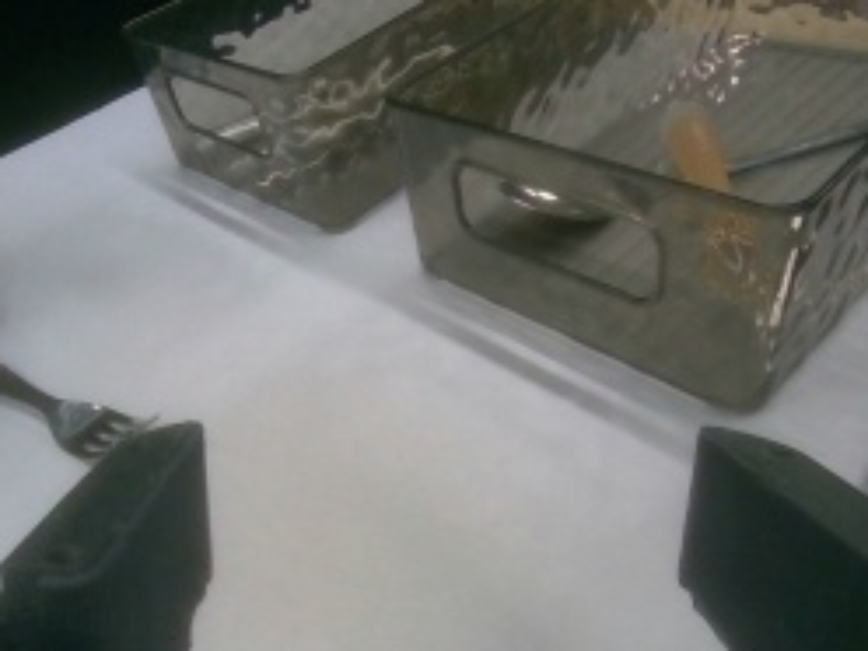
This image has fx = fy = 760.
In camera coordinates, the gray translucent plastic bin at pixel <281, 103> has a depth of 317 millimetres.
